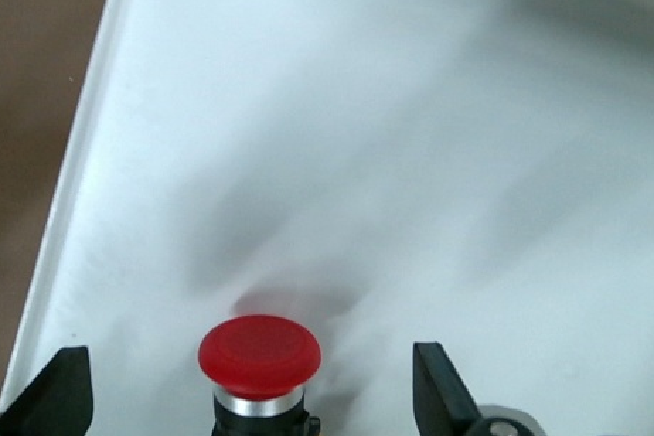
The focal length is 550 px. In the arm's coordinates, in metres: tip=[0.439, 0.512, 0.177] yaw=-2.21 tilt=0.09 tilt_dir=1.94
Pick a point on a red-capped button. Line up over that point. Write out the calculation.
Red-capped button: pixel (258, 357)
Where the gripper would land: (257, 323)
Gap right in the picture ≈ 0.001 m
Gap up in the picture ≈ -0.005 m
Picture right, in the arm's axes = (cos(yaw), sin(yaw)) = (cos(-2.21), sin(-2.21)) = (-0.597, -0.803)
Picture up, in the arm's axes = (-sin(yaw), cos(yaw)) = (0.803, -0.597)
Move = gap right × picture right + gap up × picture up = 0.001 × (-0.597, -0.803) + (-0.005) × (0.803, -0.597) = (-0.005, 0.002) m
Goal = tip + move = (0.439, 0.512) + (-0.005, 0.002) = (0.434, 0.514) m
Length of the move = √((-0.005)² + 0.002²) = 0.005 m
Lined up before moving (within 0.02 m)? 0.005 < 0.02, so yes
